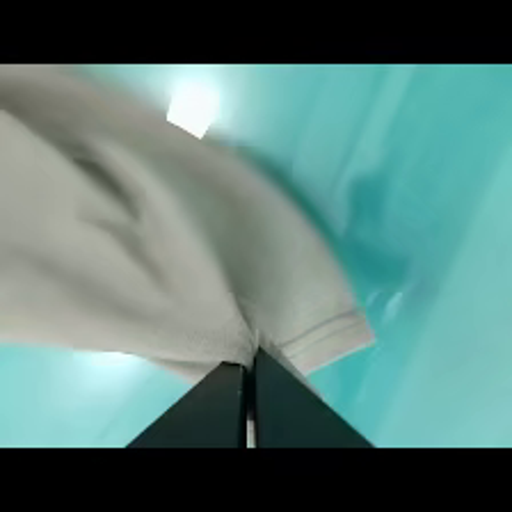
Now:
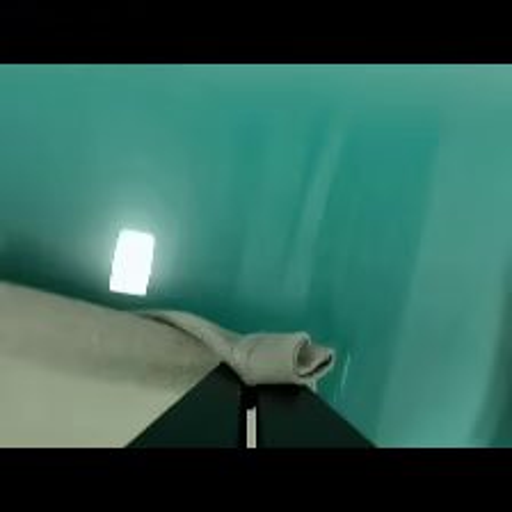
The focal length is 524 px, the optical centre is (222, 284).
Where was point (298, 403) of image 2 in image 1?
on the gripper
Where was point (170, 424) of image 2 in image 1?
on the gripper
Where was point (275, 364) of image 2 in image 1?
moved
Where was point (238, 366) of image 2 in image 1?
on the gripper
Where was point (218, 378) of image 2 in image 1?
on the gripper
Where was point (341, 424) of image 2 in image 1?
on the gripper
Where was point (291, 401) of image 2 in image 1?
on the gripper
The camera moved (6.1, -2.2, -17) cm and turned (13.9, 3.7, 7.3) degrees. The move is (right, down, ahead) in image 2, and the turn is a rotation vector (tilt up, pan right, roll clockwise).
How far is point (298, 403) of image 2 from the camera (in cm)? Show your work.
Match in image 1: it moves with the camera, so can't triangulate
Depth by eye ≈ 12.3 cm
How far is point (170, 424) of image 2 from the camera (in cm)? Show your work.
Match in image 1: it moves with the camera, so can't triangulate
Depth by eye ≈ 11.4 cm
